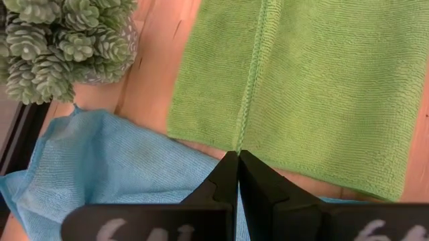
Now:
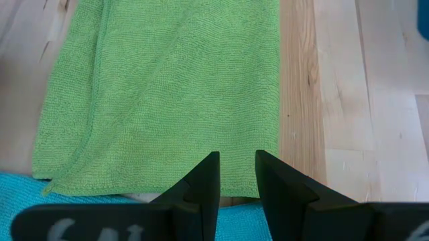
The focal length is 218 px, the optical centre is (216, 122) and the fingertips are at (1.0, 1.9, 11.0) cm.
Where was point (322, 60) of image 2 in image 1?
out of view
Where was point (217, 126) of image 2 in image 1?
[336, 112]
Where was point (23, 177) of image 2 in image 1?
[159, 134]
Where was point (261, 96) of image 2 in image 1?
[398, 87]
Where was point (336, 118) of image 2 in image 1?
out of view
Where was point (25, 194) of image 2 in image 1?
[162, 149]
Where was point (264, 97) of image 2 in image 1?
[402, 89]
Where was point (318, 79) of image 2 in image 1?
out of view
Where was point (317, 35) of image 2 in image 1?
out of view
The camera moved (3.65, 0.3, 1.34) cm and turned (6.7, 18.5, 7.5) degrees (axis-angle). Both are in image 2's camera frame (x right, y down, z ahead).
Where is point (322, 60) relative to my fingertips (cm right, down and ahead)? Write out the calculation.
In image 1: out of view, so can't triangulate
Depth ≈ 20.6 cm
Right of the camera = (x - centre x) * depth / focal length = (322 - 216) * 20.6 / 218 = 10.0 cm
Down from the camera = (y - centre y) * depth / focal length = (60 - 122) * 20.6 / 218 = -5.9 cm
From the fingertips = (right, down, depth) - fingertips = (10.0, -5.9, 20.6) - (1.0, 1.9, 11.0) = (9.0, -7.8, 9.6) cm
Between the fingers? no
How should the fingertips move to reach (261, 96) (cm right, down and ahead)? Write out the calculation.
In image 1: (398, 87)
Lens distortion: small
With the camera's turn undone = (398, 87) rotated by (-6.7, -18.5, -7.5) degrees = (297, 102)
Shift in x = 297 - 261 = 36 px
Pixels from centre = 297 - 216 = 81 px
Depth = (focal length * move right - pixels from centre * move ahead) / shift = (218 * 3.65 - 81 * 1.34) / 36 = (795.7 - 108.54) / 36 = 687.16 / 36 = 19.1 cm
Right of the camera = (x - centre x) * depth / focal length = (261 - 216) * 19.1 / 218 = 3.9 cm
Down from the camera = (y - centre y) * depth / focal length = (96 - 122) * 19.1 / 218 = -2.3 cm
From the fingertips = (right, down, depth) - fingertips = (3.9, -2.3, 19.1) - (1.0, 1.9, 11.0) = (2.9, -4.2, 8.1) cm
Between the fingers? no
